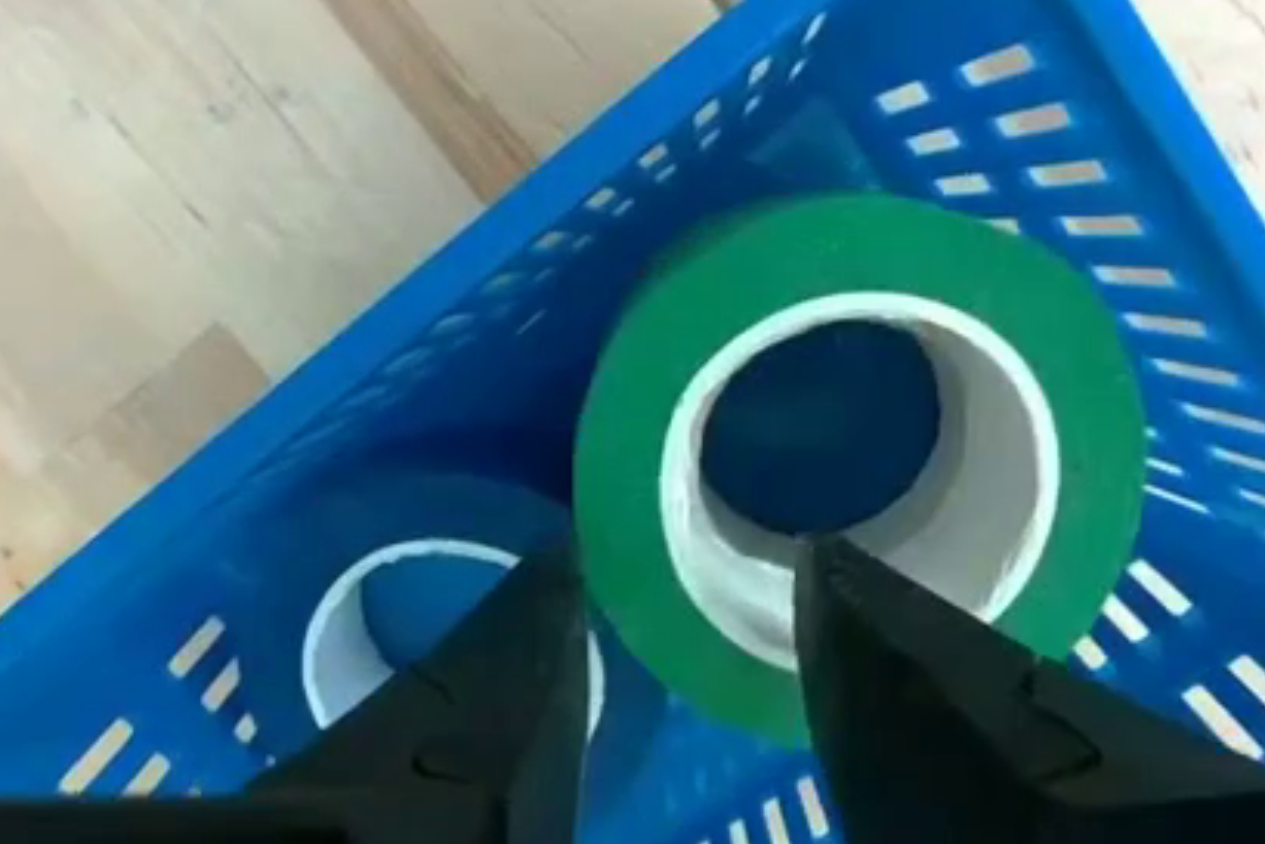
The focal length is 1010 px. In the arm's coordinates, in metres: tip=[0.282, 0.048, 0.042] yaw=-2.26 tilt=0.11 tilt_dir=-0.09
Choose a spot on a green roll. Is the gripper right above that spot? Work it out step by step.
Green roll: pixel (1009, 527)
Going straight down, the gripper lands at: (711, 565)
Error right in the image ≈ 0.036 m
Error up in the image ≈ 0.002 m
Image right, in the arm's axes = (cos(yaw), sin(yaw)) = (cos(-2.26), sin(-2.26)) = (-0.636, -0.772)
Image up, in the arm's axes = (-sin(yaw), cos(yaw)) = (0.772, -0.636)
Move = error right * image right + error up * image up = 0.036 * (-0.636, -0.772) + 0.002 * (0.772, -0.636) = (-0.021, -0.029) m
Goal = tip + move = (0.282, 0.048) + (-0.021, -0.029) = (0.261, 0.019) m
Length of the move = sqrt((-0.021)^2 + (-0.029)^2) = 0.036 m
Lined up (within 0.02 m)? 0.036 >= 0.02, so no
